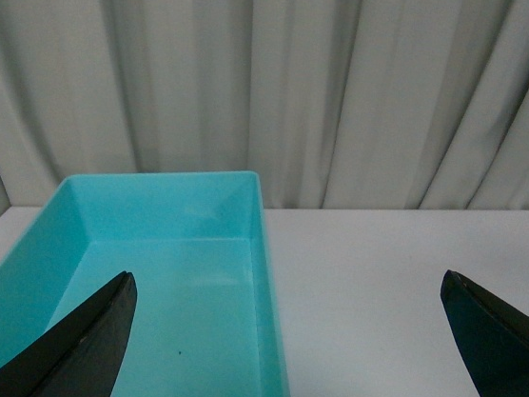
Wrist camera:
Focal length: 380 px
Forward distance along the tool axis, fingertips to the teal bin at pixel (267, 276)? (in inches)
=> 6 in
